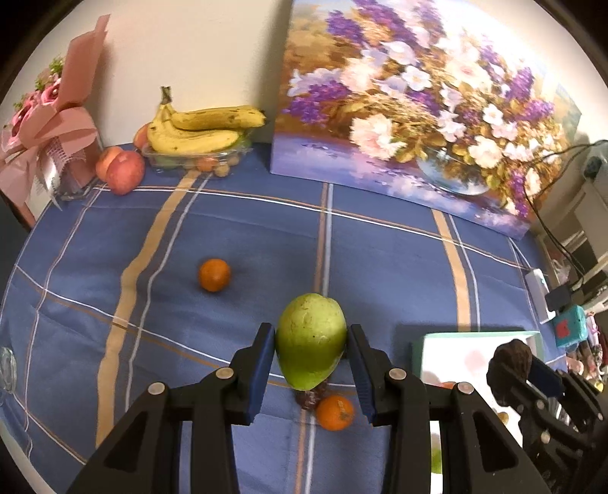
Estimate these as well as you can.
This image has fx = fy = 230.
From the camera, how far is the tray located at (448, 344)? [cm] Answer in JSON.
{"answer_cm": 24.3}
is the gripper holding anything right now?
yes, it has a green, mango-like fruit between its two black fingers.
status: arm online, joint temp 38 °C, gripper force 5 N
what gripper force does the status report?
the gripper force is reported as 5 N.
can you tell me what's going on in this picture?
a robot gripper is working over a table with a blue striped cloth, with various fruits, a bouquet and a floral painting around it.
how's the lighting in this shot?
bright, with glare at upper right
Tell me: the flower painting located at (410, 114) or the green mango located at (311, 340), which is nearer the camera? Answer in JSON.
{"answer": "green mango"}
